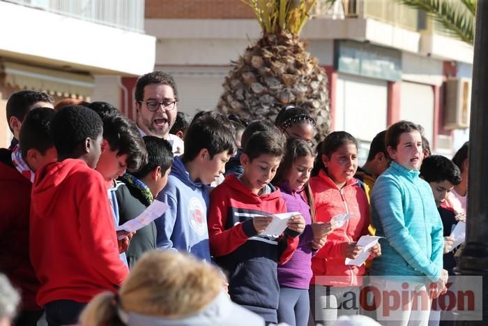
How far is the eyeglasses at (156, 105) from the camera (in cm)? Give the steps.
Endpoints: (145, 103), (176, 103)
Real size: about 20.5 cm
Size in pixels = 176 - 145 = 31 px
Focal length: about 1480 px
Depth = focal length * real size / size in pixels = 1480 * 20.5 / 31 = 978.7 cm
